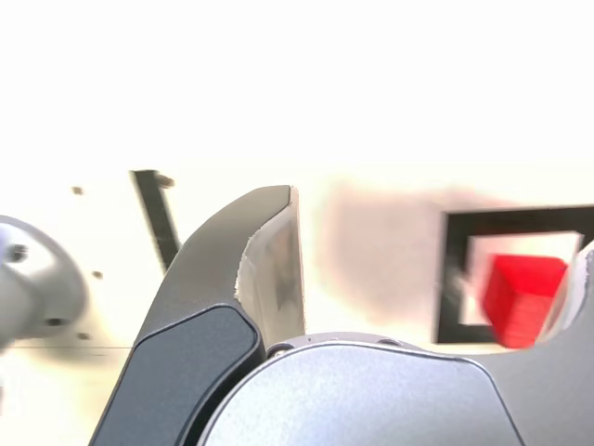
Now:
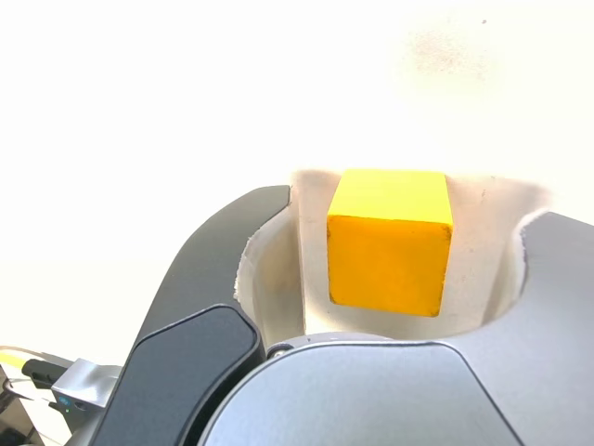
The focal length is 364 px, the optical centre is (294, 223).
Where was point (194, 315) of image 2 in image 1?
on the gripper
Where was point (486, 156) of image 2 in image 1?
out of view
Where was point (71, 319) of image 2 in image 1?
out of view
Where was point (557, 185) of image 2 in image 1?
out of view
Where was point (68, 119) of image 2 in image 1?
out of view
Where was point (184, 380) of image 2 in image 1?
on the gripper
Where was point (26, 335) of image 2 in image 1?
out of view
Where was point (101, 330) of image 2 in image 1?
out of view
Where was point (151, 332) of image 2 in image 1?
on the gripper
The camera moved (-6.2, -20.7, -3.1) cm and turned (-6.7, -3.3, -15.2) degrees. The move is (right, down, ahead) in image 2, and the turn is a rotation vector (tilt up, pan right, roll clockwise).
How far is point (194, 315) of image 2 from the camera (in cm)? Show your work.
Same point in image 1: it moves with the camera, so can't triangulate
Estimated depth: about 7.3 cm
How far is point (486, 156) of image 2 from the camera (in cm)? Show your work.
Same point in image 1: out of view, so can't triangulate
Estimated depth: about 13.0 cm
